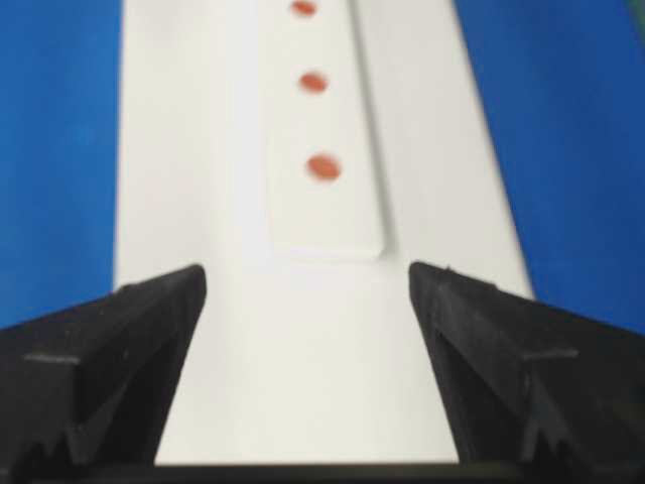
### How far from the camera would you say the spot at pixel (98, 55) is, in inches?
15.9 in

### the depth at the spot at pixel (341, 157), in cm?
37.8 cm

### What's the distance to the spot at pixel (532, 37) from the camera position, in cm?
45.8 cm

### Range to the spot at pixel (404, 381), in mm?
327 mm

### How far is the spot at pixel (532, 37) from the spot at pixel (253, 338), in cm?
29.5 cm

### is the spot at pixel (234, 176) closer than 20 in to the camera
yes

